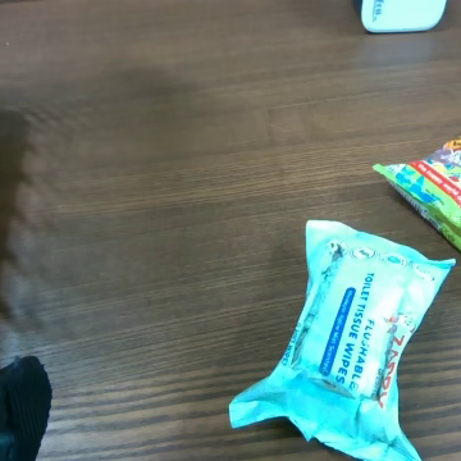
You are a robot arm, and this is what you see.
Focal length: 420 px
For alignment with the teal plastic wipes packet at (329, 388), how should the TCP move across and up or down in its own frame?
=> 1.1 in to the right; 2.4 in down.
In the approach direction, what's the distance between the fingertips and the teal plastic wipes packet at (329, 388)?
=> Around 2.2 in.
